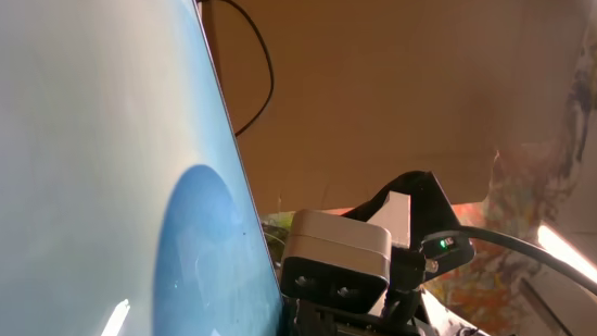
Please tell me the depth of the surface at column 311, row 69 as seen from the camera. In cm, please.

Approx. 69.9 cm.

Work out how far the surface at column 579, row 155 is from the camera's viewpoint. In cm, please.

Approx. 242.5 cm.

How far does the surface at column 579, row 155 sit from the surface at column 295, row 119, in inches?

Approx. 102.4 in.

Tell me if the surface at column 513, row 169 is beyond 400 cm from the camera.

No.

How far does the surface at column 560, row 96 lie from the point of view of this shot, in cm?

Approx. 73.9 cm.

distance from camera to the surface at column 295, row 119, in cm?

Approx. 74.4 cm.

